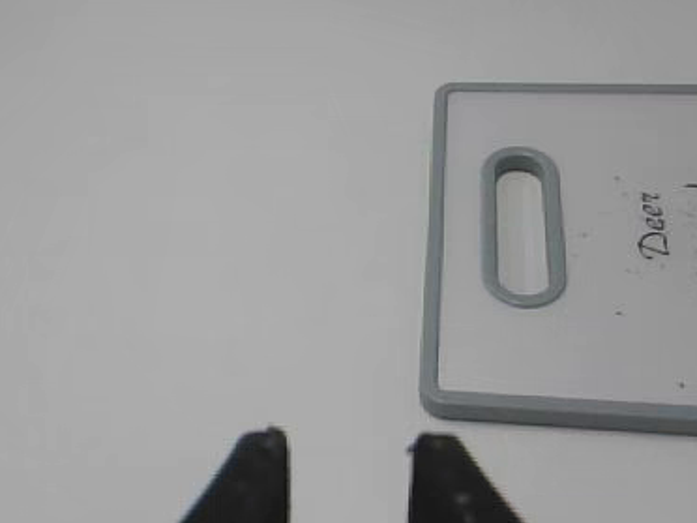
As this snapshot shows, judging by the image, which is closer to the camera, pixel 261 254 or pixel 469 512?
pixel 469 512

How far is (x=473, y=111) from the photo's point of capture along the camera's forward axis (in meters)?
0.541

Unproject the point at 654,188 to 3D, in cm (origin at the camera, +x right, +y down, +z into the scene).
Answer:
(16.1, -3.9, 48.9)

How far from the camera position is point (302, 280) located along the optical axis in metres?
0.465

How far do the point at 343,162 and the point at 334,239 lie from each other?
2.36 inches

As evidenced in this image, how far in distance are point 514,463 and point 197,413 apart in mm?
141

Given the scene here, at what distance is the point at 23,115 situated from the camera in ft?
1.864

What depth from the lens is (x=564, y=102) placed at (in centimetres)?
54.1

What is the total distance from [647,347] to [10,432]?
290 millimetres

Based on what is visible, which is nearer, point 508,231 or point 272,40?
point 508,231

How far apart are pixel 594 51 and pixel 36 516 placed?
41.5 centimetres

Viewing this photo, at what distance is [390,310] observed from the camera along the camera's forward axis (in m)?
0.448

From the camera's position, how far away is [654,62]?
56.5 cm

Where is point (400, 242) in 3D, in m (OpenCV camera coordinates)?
(0.027, -0.010, 0.477)

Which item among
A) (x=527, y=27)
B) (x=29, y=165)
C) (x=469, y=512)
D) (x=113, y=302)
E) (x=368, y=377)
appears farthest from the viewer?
(x=527, y=27)

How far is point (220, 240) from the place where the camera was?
0.486 metres

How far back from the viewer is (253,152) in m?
0.532

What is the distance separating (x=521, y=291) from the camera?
1.474 feet

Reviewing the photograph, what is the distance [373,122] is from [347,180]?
0.171 ft

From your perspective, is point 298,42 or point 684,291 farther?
point 298,42

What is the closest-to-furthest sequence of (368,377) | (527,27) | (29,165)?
(368,377), (29,165), (527,27)

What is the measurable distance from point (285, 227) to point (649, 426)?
0.677 ft

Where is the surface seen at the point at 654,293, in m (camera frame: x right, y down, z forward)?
(0.146, 0.015, 0.442)
